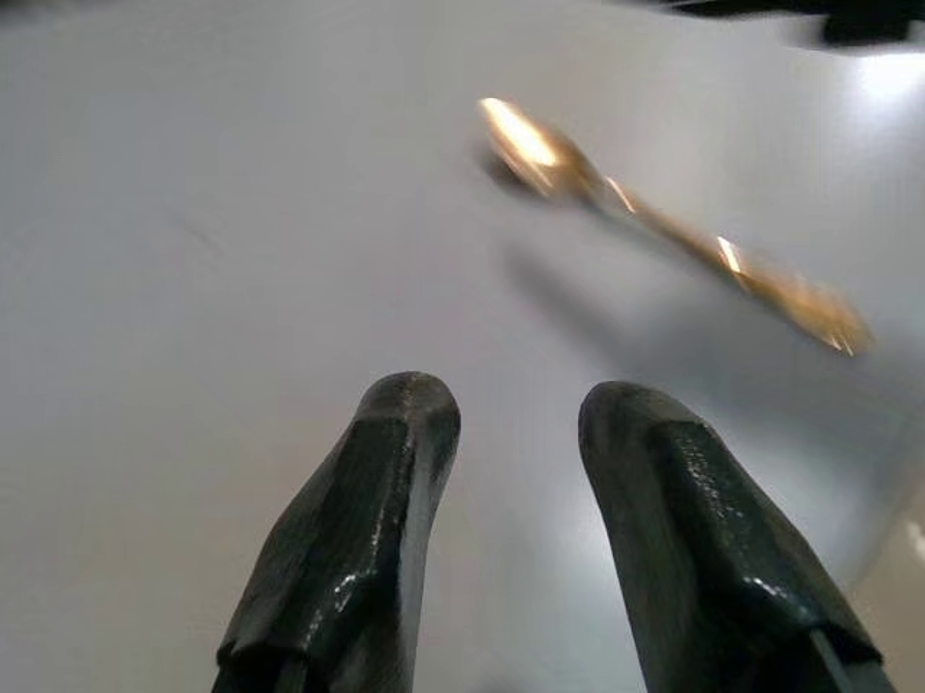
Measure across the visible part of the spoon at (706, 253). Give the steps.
Physical size ≈ 19.1 cm
Edge pixels: (489, 127), (868, 348)
Apparent size = √((868 - 489)² + (348 - 127)²) = 439 px
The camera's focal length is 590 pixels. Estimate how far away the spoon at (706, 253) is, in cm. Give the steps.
Depth = focal length · physical size / apparent size = 590 · 19.1 / 439 = 25.7 cm
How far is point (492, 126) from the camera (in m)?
0.292
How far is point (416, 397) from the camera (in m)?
0.086
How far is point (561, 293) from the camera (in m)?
0.237
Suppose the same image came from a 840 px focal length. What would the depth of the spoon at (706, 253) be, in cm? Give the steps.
Depth = focal length · physical size / apparent size = 840 · 19.1 / 439 = 36.5 cm
